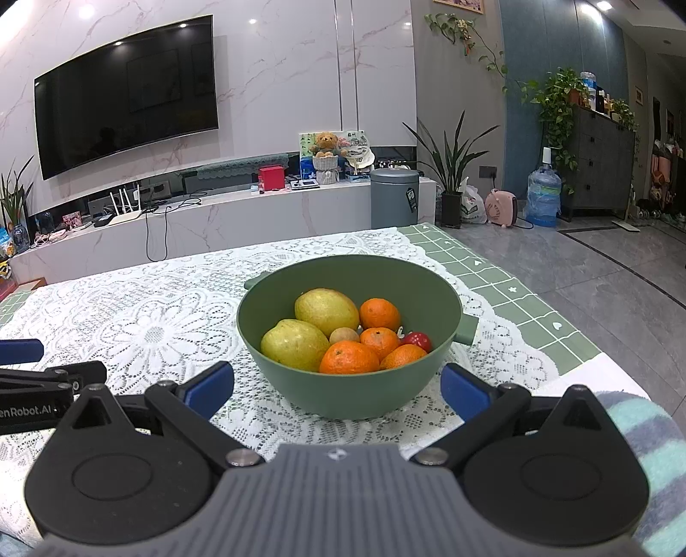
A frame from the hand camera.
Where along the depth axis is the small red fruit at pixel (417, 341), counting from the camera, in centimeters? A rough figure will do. 30 cm
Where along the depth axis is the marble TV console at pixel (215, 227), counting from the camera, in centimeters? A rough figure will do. 159 cm
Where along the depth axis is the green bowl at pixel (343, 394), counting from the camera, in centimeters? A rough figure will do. 21 cm
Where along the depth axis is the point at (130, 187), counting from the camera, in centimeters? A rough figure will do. 156 cm
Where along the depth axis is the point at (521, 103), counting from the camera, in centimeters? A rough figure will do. 186 cm
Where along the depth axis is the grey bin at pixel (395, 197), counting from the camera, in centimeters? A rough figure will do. 151 cm
